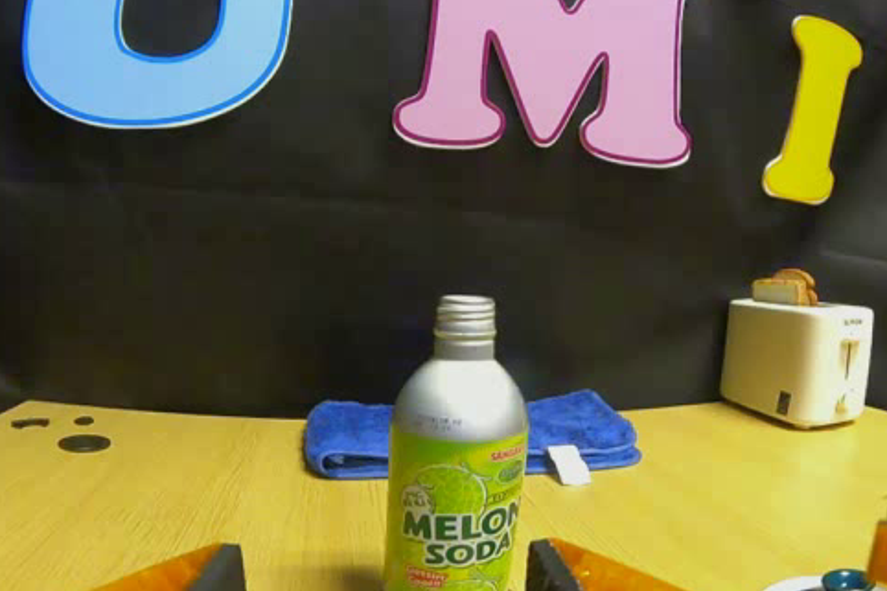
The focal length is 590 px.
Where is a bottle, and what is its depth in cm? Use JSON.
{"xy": [457, 483], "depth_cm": 23.3}
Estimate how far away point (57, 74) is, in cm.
50.1
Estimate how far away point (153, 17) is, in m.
0.507
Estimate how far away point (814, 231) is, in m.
0.662
